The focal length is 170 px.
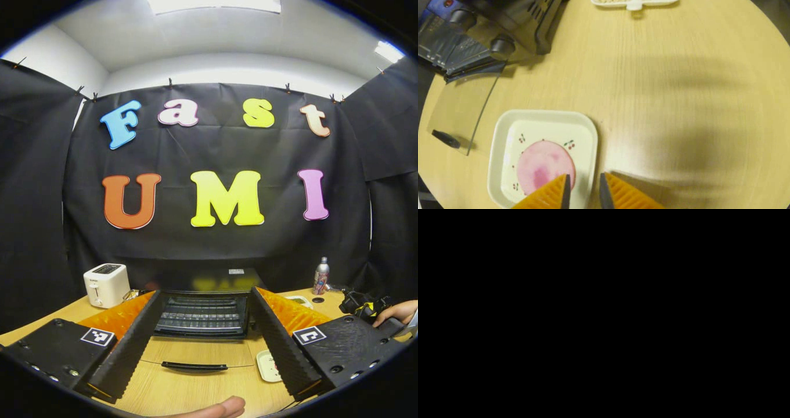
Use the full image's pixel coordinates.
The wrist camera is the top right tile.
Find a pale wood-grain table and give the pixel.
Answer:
[673,76]

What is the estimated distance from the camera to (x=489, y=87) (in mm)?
255

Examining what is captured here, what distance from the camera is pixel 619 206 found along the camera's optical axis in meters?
0.09

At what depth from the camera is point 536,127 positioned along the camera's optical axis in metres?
0.20

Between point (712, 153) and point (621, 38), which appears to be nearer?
point (712, 153)

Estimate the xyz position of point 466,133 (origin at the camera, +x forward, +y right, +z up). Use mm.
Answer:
(232, -258, -62)

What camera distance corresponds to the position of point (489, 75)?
262mm

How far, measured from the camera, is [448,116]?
274mm

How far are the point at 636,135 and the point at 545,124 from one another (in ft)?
0.36

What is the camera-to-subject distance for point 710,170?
13.3 cm

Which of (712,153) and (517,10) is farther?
(517,10)

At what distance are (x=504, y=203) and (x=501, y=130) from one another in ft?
0.39

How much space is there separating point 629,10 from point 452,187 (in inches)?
21.80

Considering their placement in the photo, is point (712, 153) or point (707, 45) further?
point (707, 45)

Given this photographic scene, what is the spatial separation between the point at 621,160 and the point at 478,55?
13.55 inches

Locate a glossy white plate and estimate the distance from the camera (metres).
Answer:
(543, 128), 0.193 metres

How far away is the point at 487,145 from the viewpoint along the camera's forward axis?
0.707ft

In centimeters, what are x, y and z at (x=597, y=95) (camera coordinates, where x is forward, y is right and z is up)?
(19.5, -0.7, 1.2)

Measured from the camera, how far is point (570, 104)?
0.20 metres
